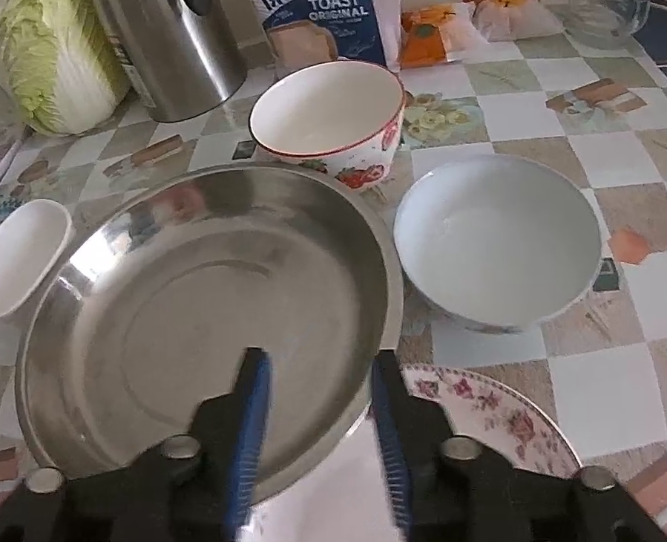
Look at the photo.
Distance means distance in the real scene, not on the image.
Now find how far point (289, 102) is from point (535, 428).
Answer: 11.5 in
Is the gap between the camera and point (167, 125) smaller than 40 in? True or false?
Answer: true
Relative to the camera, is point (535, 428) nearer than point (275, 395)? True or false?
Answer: true
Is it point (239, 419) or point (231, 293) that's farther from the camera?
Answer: point (231, 293)
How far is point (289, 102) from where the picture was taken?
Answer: 13.6 in
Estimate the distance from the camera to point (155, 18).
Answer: 14.6 in
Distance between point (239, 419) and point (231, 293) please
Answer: 7.7 in
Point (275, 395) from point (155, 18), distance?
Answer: 14.5 in
